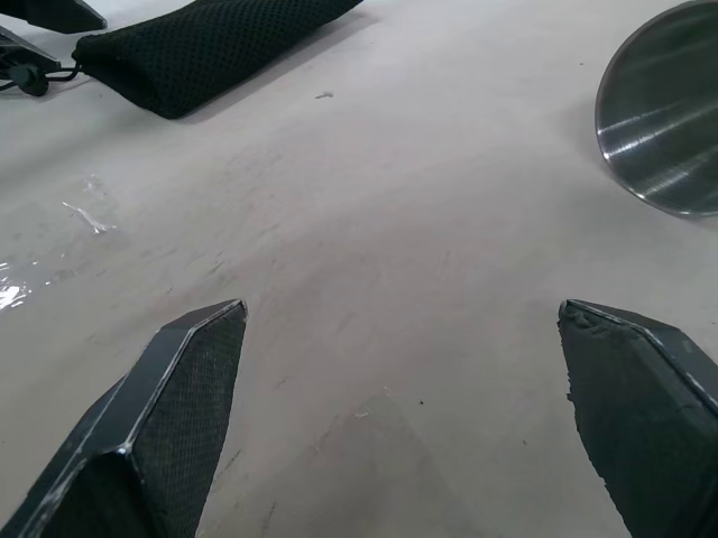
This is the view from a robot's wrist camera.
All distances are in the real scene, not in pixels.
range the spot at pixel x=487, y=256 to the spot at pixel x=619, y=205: 2.0 inches
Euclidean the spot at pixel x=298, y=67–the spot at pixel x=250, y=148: 3.0 inches
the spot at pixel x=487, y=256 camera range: 5.4 inches
